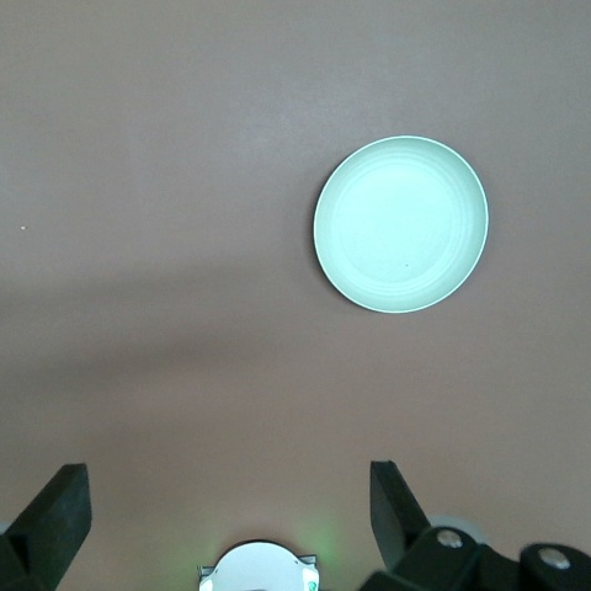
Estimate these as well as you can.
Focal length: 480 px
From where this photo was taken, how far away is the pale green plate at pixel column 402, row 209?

Approximately 24.3 inches.

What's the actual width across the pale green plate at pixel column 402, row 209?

It measures about 8.7 inches.

